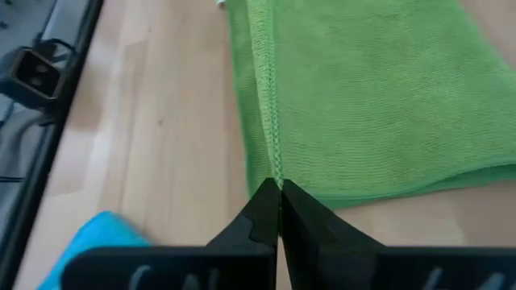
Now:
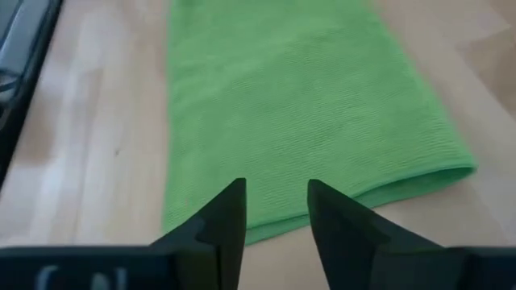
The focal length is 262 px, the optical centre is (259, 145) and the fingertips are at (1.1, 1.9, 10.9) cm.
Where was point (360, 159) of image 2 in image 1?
[430, 146]
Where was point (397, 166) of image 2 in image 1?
[466, 156]
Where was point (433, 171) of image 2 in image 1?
[503, 164]
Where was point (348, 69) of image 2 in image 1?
[416, 45]
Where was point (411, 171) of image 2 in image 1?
[481, 162]
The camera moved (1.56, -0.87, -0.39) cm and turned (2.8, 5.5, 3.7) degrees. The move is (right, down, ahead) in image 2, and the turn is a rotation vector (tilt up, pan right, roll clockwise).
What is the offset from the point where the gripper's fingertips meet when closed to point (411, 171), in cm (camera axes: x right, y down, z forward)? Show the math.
In image 1: (481, 162)
Lens distortion: small
With the camera's turn undone = (481, 162) rotated by (-2.8, -5.5, -3.7) degrees = (442, 161)
Parallax in x = 442 - 411 = 31 px
Pixels from centre = 442 - 259 = 183 px
Depth = (focal length × move right - pixels from centre × move ahead) / parallax = (262 × 1.56 - 183 × (-0.39)) / 31 = (408.72 - (-71.37)) / 31 = 480.09 / 31 = 15.5 cm
Right of the camera = (x - centre x) × depth / focal length = (411 - 259) × 15.5 / 262 = 9.0 cm
Down from the camera = (y - centre y) × depth / focal length = (171 - 145) × 15.5 / 262 = 1.5 cm
Offset = (right, down, depth) - fingertips = (9.0, 1.5, 15.5) - (1.1, 1.9, 10.9) = (7.9, -0.4, 4.6) cm
Would the fingertips close on that exact spot? no
